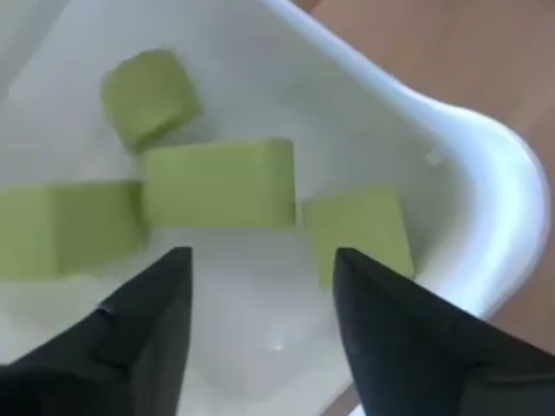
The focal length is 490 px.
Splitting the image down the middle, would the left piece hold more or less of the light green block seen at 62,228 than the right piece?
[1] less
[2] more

2

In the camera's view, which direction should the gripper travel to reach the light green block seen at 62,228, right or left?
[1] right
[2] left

2

